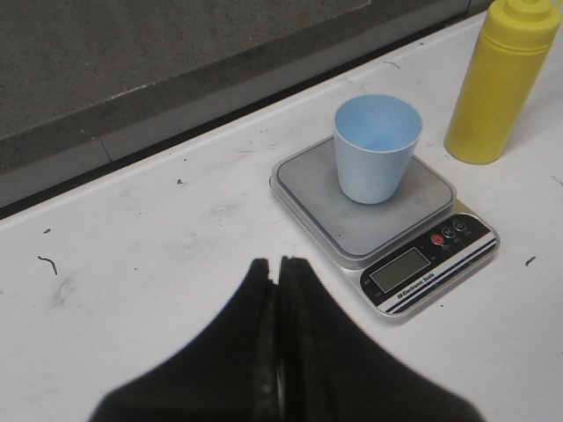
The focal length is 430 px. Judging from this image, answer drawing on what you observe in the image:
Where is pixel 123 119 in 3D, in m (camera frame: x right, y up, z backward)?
(-0.178, 0.081, -0.486)

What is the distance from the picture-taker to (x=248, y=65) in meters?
0.528

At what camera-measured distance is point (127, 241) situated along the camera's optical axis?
1.493 feet

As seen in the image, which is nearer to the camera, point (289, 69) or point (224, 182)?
point (224, 182)

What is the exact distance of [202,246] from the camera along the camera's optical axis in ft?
1.460

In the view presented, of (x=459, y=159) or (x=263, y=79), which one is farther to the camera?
(x=263, y=79)

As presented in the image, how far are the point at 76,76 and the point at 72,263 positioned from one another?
0.195m

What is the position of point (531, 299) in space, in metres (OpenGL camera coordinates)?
(0.222, -0.096, -0.388)

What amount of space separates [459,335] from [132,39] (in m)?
0.434

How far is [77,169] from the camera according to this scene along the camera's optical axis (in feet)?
1.644

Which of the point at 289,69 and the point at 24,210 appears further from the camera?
the point at 289,69

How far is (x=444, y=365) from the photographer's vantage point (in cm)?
35.5

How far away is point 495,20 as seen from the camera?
387mm

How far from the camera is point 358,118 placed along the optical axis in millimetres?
400

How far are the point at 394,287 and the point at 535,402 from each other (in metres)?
0.132

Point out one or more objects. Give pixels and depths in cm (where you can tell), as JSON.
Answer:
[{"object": "cup", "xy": [376, 148]}, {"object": "scale", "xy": [385, 223], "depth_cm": 40.5}]

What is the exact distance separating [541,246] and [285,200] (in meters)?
0.254

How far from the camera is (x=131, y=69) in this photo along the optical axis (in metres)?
0.481
